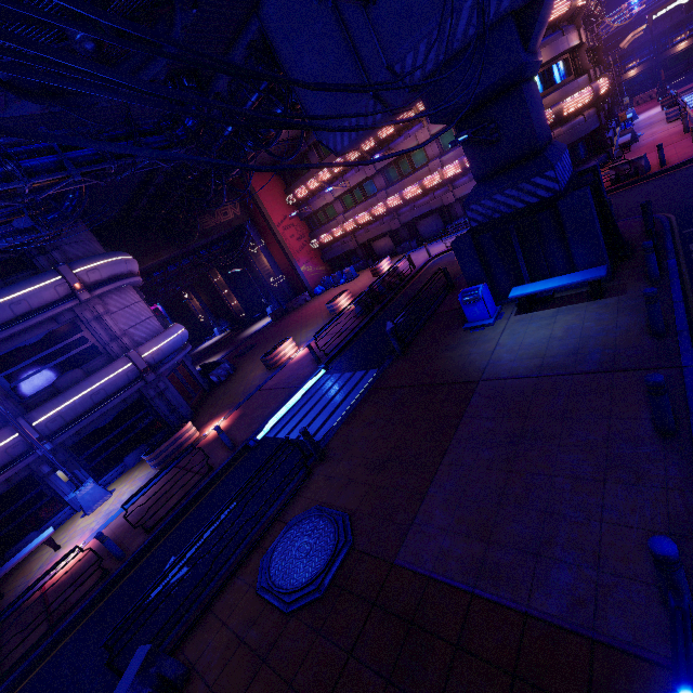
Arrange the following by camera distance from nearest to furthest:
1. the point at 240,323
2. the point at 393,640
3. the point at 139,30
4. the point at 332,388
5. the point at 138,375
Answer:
the point at 139,30 < the point at 393,640 < the point at 332,388 < the point at 138,375 < the point at 240,323

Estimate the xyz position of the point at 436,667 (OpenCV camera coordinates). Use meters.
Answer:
(1.13, 4.01, 4.33)

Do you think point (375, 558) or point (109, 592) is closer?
point (375, 558)

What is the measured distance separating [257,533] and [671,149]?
85.0ft

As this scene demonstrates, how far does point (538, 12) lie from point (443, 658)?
13537mm

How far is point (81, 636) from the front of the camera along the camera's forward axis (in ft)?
27.7

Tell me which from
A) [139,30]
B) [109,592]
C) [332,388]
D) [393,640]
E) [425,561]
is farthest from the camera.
[332,388]

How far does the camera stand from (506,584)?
473 centimetres

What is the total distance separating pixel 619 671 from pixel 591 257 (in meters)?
9.68

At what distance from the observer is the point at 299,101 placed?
13.2 m

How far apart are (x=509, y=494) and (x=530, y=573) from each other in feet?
4.31

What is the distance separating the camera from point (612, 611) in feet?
13.0

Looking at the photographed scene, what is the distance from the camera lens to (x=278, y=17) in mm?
11945

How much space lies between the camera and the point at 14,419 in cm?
1353

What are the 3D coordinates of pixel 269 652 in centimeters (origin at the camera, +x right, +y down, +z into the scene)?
(-124, 491, 556)

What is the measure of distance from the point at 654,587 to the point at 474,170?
11.1m

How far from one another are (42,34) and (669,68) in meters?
71.7

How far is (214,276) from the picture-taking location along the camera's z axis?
40969mm

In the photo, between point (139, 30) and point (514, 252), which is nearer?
point (139, 30)

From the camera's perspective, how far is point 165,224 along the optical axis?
2616 cm

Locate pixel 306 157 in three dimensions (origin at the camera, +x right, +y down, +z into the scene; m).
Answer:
(-3.56, -17.02, 31.20)

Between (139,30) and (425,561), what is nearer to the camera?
(139,30)

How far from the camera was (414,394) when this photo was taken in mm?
10008
